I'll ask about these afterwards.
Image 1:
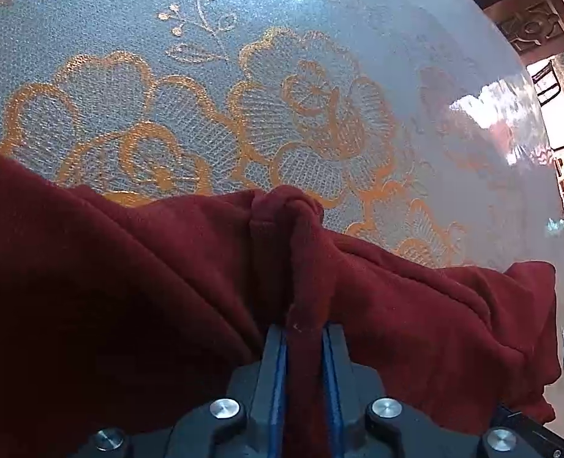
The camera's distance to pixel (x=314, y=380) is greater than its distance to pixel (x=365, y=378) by 23 mm.
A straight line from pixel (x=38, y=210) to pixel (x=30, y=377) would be 57 mm long.
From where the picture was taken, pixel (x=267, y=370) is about 99 mm away.
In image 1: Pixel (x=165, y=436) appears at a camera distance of 74 mm.
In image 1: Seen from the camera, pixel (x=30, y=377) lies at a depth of 102 mm.
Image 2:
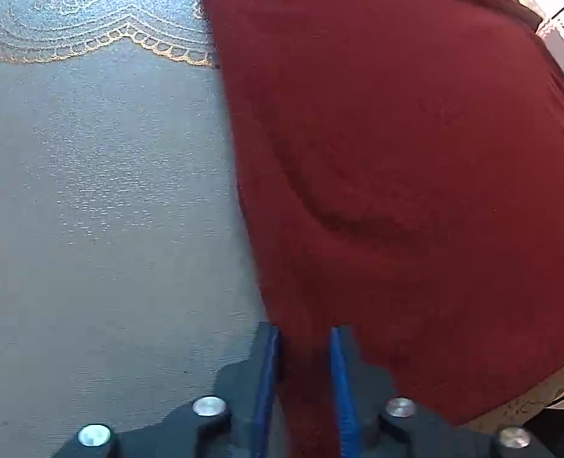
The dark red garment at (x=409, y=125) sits 213 mm from the camera.
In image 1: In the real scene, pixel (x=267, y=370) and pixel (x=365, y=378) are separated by 27 mm, point to point.
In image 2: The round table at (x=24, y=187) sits 135 mm from the camera.
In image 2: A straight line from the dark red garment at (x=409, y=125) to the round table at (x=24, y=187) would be 207 mm long.
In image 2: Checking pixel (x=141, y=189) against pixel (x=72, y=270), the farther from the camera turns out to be pixel (x=141, y=189).
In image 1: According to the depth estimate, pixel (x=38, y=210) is 99 mm from the camera.
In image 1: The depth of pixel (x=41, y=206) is 99 mm.
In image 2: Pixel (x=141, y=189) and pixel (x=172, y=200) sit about 14 mm from each other.
